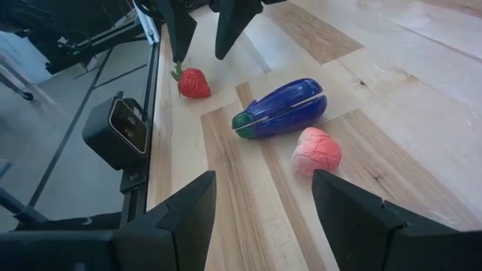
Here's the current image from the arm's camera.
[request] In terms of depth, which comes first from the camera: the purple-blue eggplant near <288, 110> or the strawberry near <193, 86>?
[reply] The purple-blue eggplant
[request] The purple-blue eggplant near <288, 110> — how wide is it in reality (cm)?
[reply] ~3.1 cm
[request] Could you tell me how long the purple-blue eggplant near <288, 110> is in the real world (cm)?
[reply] ~7.1 cm
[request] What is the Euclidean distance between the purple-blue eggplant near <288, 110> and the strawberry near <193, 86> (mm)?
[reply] ~124 mm
